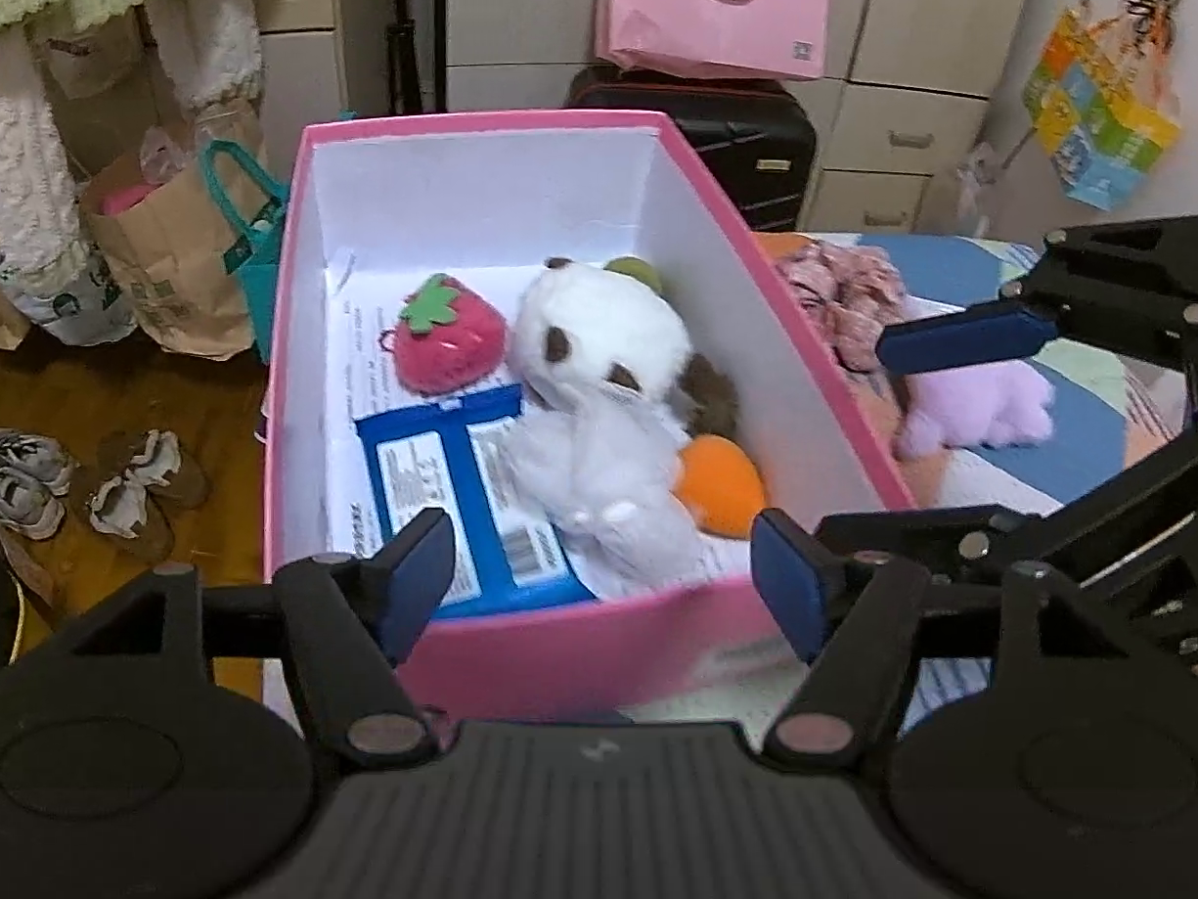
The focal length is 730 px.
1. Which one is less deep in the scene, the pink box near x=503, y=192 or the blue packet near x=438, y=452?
the blue packet
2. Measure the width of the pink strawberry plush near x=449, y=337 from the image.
roughly 5.4 cm
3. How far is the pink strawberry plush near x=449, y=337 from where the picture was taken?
roughly 35.6 cm
